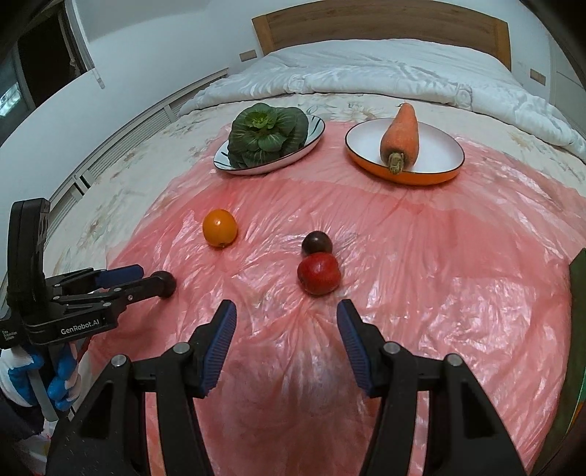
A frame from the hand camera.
<question>What is the distance between the point at x=416, y=219 and the point at x=408, y=166, measured point to point (inches)?</question>
<answer>Roughly 2.8 in</answer>
<question>Need depth of the point at x=416, y=219 from the camera. Use inches.</question>
<answer>Roughly 7.6 in</answer>
<question>How far from the camera would you say the point at x=295, y=422 is (inches)?</question>
<answer>Roughly 4.5 in</answer>
<question>How far away from the viewer does the point at x=363, y=70 sit (inches)?</question>
<answer>Roughly 20.0 in</answer>
<question>Please identify which of the point at x=264, y=346 and the point at x=408, y=166 is nearest the camera.</question>
<answer>The point at x=264, y=346</answer>
<question>What's the as-the-crow-flies distance from the point at x=363, y=70 to the point at x=270, y=341 (inches)?</question>
<answer>Roughly 29.3 in</answer>
<question>What is the distance between the camera and the point at x=321, y=344 (inches)?</question>
<answer>Roughly 5.8 in</answer>
